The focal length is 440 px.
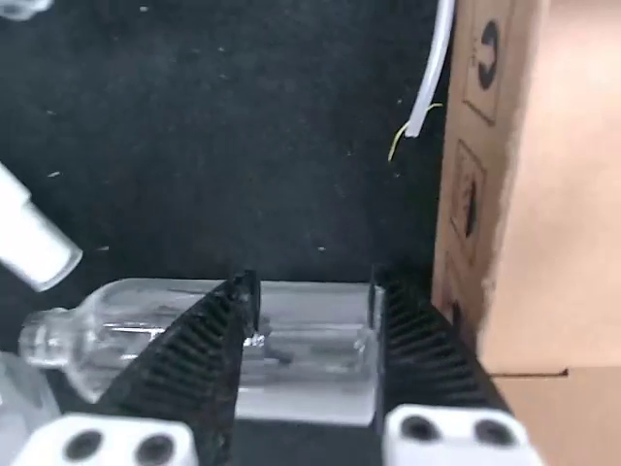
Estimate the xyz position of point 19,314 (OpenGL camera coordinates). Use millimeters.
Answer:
(-106, -32, -164)

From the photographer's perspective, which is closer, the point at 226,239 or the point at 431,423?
the point at 431,423

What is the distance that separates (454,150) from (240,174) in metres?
0.064

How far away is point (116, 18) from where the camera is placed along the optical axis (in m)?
0.118

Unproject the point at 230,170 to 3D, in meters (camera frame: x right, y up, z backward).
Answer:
(-0.023, 0.018, -0.136)

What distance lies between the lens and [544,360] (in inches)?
6.55

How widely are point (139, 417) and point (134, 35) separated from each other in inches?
3.80

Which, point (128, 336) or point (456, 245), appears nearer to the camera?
point (456, 245)

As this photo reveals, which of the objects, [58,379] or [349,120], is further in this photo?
[58,379]

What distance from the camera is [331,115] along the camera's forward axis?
0.128 m

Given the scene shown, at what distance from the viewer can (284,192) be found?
139 mm

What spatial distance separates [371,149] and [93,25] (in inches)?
3.30

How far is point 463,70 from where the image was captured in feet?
0.368

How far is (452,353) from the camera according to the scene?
10.0 cm

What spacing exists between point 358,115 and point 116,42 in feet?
0.228

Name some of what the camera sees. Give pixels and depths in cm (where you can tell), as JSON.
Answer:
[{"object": "cardboard box", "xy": [543, 194], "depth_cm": 13.6}, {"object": "topless bottle", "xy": [302, 341]}, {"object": "counter", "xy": [243, 147], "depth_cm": 13.3}]

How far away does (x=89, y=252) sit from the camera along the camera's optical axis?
0.496ft

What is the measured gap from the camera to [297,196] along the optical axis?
5.52 inches
